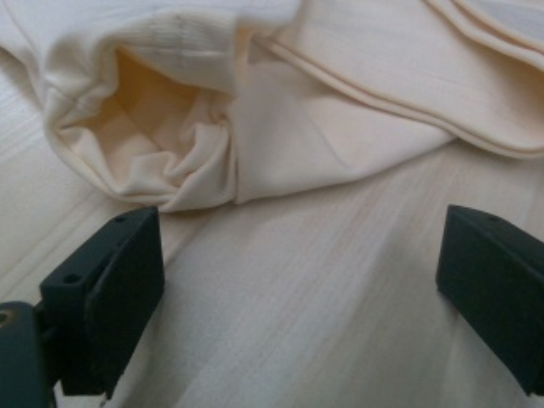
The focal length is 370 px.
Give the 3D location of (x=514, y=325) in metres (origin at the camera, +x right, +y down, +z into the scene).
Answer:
(0.044, 0.022, 0.068)

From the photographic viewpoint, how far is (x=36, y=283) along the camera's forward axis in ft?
0.331

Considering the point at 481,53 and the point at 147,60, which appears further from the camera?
the point at 481,53

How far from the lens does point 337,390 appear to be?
0.287 feet

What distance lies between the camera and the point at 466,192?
12.3 centimetres

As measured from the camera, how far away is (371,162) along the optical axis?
4.75 inches

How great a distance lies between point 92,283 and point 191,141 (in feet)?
0.181

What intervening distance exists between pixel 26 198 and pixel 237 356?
3.40 inches

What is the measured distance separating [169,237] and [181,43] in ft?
0.181

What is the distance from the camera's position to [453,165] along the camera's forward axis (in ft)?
0.424

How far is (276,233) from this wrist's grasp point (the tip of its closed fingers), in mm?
7

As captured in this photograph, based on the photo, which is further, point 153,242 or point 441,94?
point 441,94

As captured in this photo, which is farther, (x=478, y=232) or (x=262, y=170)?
(x=262, y=170)

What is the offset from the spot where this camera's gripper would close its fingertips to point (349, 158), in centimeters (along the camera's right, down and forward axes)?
(1.7, -2.1, 0.7)

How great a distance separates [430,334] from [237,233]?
0.059m

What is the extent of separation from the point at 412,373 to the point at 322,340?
0.074ft

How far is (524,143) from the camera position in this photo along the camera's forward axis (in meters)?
0.119

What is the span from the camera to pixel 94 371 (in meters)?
0.062

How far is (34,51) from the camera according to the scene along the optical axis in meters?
0.121

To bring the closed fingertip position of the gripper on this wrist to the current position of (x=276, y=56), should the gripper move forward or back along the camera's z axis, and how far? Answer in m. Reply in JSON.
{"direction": "forward", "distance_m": 0.022}

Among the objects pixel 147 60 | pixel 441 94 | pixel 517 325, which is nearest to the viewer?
pixel 517 325

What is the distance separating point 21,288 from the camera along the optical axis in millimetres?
100

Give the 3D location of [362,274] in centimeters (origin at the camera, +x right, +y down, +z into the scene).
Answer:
(2.6, 2.0, 10.5)

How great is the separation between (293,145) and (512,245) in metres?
0.063

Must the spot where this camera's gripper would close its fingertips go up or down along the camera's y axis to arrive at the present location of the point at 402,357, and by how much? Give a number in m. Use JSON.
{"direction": "down", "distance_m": 0.032}

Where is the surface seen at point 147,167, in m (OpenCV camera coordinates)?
(-0.036, -0.011, 0.104)

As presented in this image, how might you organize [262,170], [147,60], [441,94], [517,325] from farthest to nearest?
[441,94] > [262,170] > [147,60] > [517,325]
